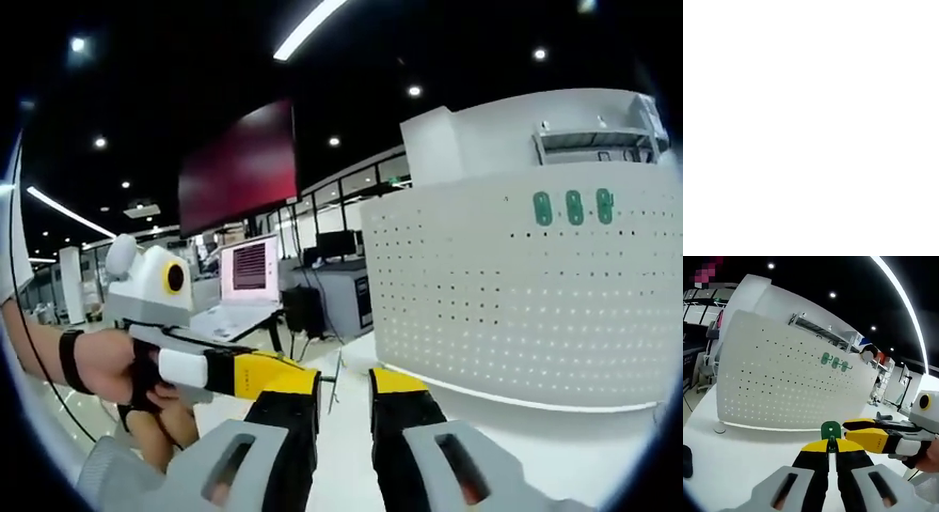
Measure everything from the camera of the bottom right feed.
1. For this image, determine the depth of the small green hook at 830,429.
13.1 cm
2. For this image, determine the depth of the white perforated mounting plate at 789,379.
36.8 cm
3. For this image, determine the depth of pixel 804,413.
43.8 cm
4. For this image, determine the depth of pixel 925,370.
320.9 cm
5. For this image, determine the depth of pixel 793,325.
193.8 cm
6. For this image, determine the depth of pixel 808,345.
35.4 cm
